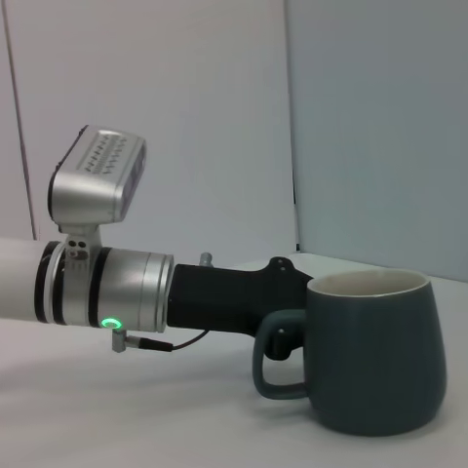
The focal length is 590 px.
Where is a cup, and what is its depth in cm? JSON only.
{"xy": [374, 355], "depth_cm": 35.7}
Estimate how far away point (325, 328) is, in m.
0.368
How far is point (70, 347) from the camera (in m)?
0.569
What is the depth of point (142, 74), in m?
0.812
